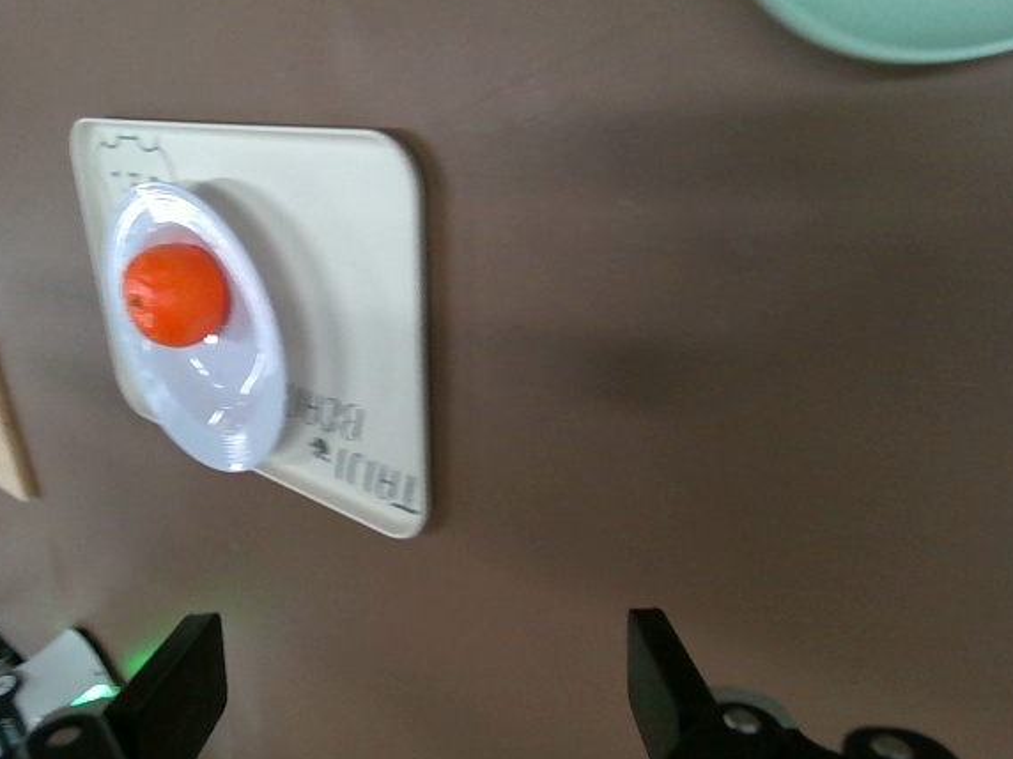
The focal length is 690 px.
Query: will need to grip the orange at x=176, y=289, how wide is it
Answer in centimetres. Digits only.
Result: 7.2
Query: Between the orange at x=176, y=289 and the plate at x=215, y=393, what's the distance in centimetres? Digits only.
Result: 12.6
